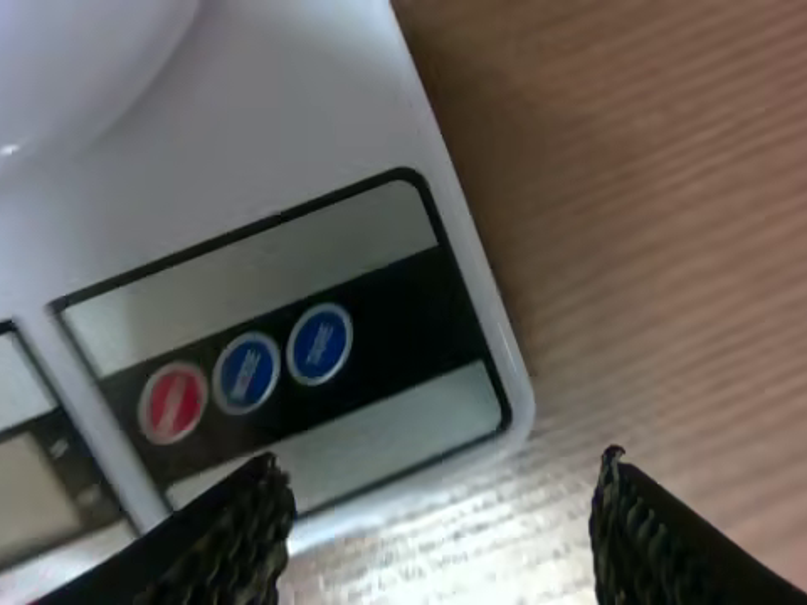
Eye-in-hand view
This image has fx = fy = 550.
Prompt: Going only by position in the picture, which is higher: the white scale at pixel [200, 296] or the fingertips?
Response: the white scale at pixel [200, 296]

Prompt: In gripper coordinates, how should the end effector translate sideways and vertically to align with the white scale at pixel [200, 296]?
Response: 42 millimetres to the left / 32 millimetres up

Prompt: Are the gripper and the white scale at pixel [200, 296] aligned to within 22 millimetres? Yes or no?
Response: no

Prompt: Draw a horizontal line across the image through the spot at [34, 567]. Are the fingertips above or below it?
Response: above

